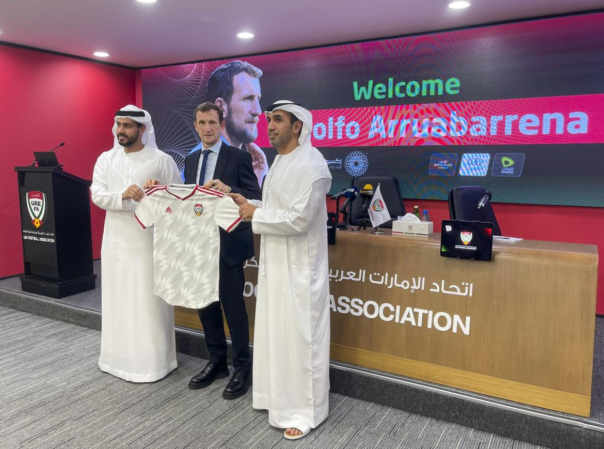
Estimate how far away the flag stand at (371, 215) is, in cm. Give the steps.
Edge pixels: (378, 184), (378, 234)
True size ≈ 34.8 cm
Apparent size = 234 - 184 = 50 px
Focal length ≈ 460 px
Distance = focal length · true size / apparent size = 460 · 34.8 / 50 = 320.2 cm
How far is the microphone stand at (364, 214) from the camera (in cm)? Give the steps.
Edge pixels: (367, 195), (363, 229)
True size ≈ 24.5 cm
Apparent size = √((367 - 363)² + (229 - 195)²) = 34 px
Distance = focal length · true size / apparent size = 460 · 24.5 / 34 = 331.5 cm
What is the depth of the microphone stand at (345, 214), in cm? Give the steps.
Edge pixels: (345, 198), (342, 230)
True size ≈ 23.5 cm
Apparent size = √((345 - 342)² + (230 - 198)²) = 32 px
Distance = focal length · true size / apparent size = 460 · 23.5 / 32 = 337.8 cm
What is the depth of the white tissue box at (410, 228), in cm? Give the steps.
Edge pixels: (392, 227), (433, 229)
True size ≈ 27.9 cm
Apparent size = √((433 - 392)² + (229 - 227)²) = 41 px
Distance = focal length · true size / apparent size = 460 · 27.9 / 41 = 313.0 cm
